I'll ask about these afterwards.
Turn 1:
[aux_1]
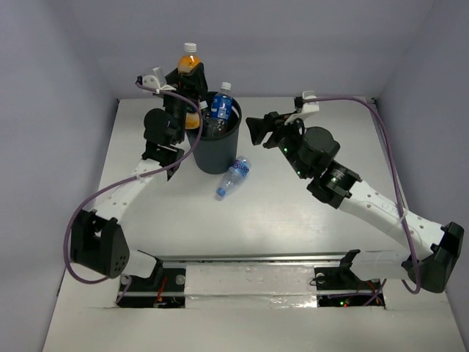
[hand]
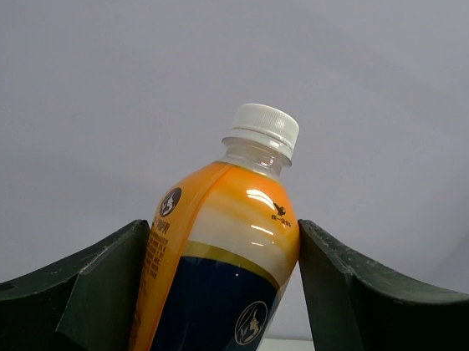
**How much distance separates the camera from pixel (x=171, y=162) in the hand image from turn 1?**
492 millimeters, roughly.

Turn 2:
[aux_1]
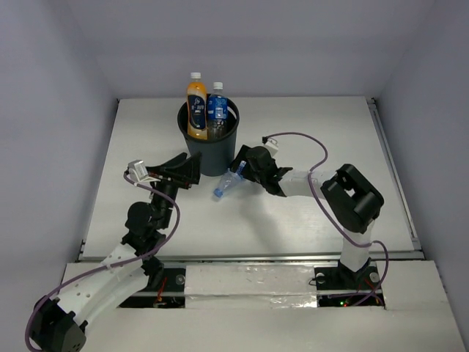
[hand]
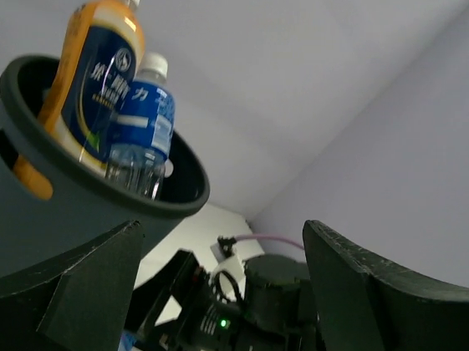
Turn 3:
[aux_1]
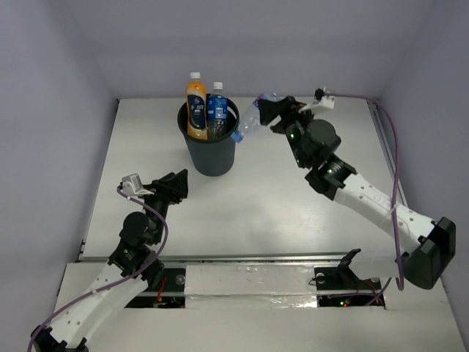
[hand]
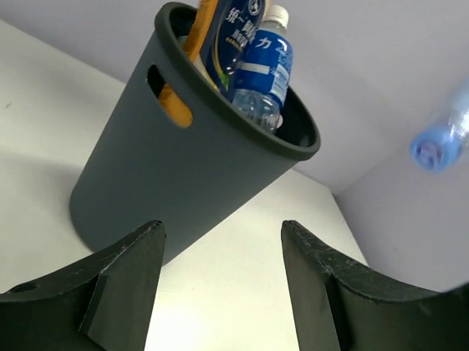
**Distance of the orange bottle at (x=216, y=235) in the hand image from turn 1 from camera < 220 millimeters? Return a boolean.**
True

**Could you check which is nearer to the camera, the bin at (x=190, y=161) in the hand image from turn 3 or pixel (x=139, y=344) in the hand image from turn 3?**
That's pixel (x=139, y=344) in the hand image from turn 3.

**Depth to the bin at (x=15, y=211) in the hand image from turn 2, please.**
The camera is 243 millimeters from the bin at (x=15, y=211) in the hand image from turn 2.

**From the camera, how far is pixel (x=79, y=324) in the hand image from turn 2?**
Approximately 88 millimeters.

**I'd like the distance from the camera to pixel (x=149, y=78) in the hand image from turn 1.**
Close to 434 millimeters.

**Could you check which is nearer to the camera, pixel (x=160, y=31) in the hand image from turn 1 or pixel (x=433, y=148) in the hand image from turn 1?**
pixel (x=160, y=31) in the hand image from turn 1

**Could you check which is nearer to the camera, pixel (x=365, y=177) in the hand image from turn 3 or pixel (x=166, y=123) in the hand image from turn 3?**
The closer one is pixel (x=166, y=123) in the hand image from turn 3.

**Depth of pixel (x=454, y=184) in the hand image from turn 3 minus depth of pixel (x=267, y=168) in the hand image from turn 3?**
Around 507 millimeters deeper.

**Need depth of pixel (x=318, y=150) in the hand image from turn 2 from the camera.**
Close to 1003 millimeters.

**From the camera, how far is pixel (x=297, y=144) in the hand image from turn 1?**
Close to 539 millimeters.

